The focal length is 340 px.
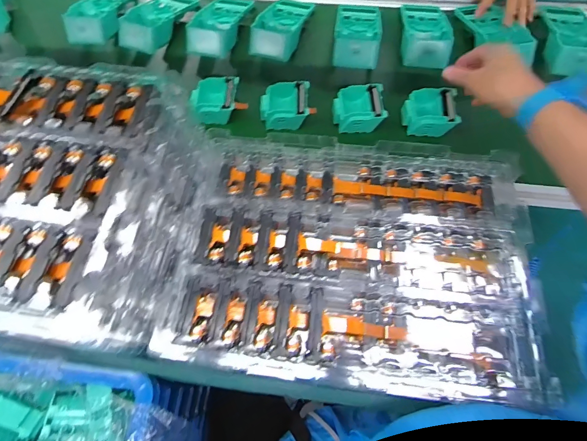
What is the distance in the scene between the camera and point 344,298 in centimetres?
37.3

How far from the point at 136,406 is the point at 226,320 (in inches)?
6.02

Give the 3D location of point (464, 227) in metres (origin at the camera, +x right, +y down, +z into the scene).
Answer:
(0.195, 0.008, 0.388)

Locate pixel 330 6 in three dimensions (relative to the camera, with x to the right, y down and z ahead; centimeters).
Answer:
(7.9, -46.3, 73.4)

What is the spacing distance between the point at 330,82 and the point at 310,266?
0.428m

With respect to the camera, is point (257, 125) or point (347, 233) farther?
point (257, 125)

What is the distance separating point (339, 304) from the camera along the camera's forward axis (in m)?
0.373

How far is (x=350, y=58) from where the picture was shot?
0.636 m

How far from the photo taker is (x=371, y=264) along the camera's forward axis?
15.21 inches

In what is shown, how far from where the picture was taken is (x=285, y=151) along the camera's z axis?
0.442m

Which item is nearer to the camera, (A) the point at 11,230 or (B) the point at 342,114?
(A) the point at 11,230

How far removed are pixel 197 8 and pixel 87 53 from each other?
24.4 cm

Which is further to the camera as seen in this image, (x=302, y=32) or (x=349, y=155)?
(x=302, y=32)

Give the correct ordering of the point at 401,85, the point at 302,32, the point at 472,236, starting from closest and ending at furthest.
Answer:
the point at 472,236 < the point at 401,85 < the point at 302,32

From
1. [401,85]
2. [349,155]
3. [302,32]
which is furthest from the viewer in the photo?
[302,32]

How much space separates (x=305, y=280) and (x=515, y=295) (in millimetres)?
216

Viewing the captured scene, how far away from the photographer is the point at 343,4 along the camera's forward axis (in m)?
0.727

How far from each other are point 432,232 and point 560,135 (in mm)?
162

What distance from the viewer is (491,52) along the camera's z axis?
424 millimetres

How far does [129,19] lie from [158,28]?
0.181 feet

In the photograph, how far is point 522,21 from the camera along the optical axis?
2.194ft

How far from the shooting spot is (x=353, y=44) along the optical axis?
2.061 feet

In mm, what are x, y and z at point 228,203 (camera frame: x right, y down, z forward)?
(-80, -21, 413)
